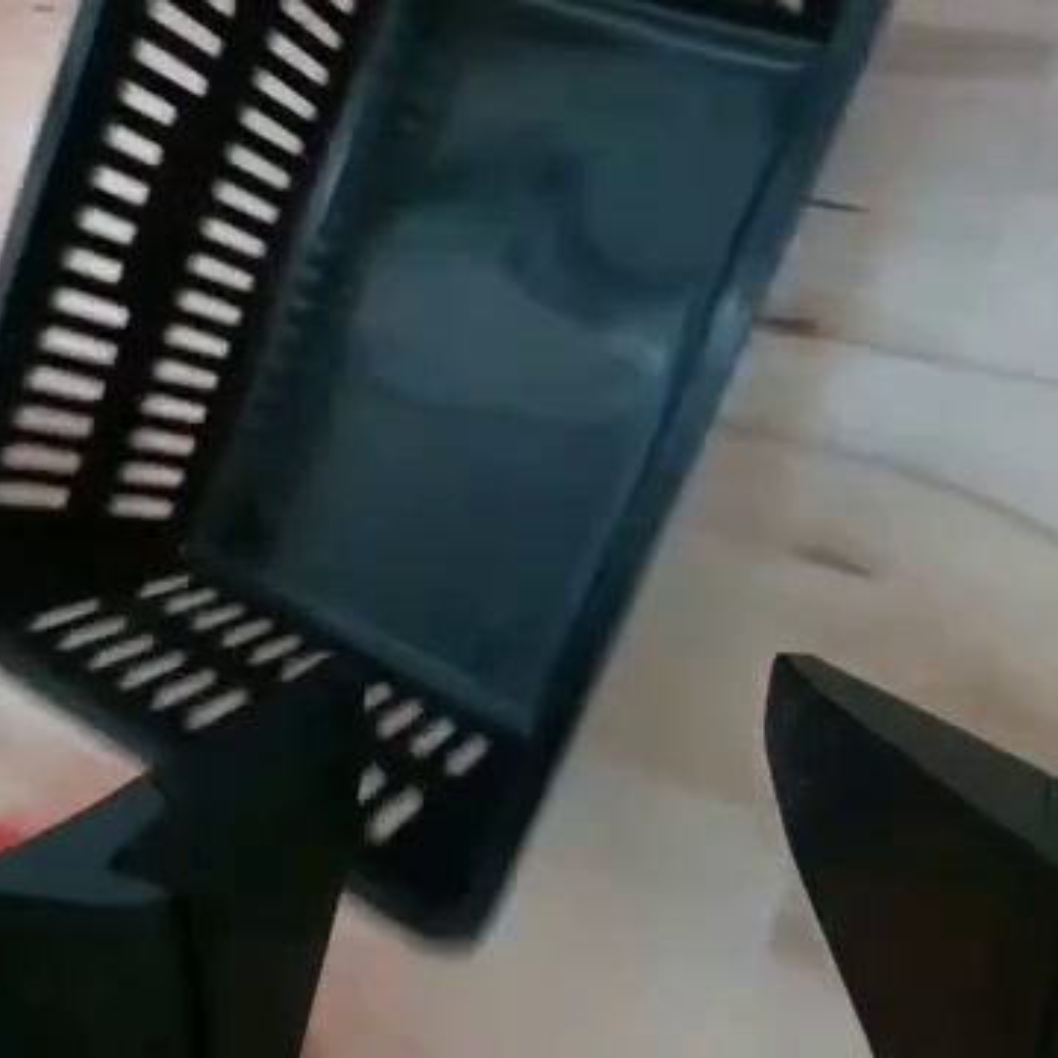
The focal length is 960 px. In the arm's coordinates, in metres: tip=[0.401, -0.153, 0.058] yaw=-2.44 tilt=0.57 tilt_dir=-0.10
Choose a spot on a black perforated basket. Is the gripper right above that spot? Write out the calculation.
Black perforated basket: pixel (398, 442)
Going straight down, the gripper lands at: (687, 652)
Offset right in the image ≈ -0.056 m
Offset up in the image ≈ 0.041 m
Image right, in the arm's axes = (cos(yaw), sin(yaw)) = (cos(-2.44), sin(-2.44)) = (-0.764, -0.645)
Image up, in the arm's axes = (-sin(yaw), cos(yaw)) = (0.645, -0.764)
Move = offset right × image right + offset up × image up = -0.056 × (-0.764, -0.645) + 0.041 × (0.645, -0.764) = (0.069, 0.005) m
Target = tip + move = (0.401, -0.153) + (0.069, 0.005) = (0.470, -0.148) m
Length of the move = √(0.069² + 0.005²) = 0.069 m
Lined up (within 0.02 m)? 0.069 ≥ 0.02, so no
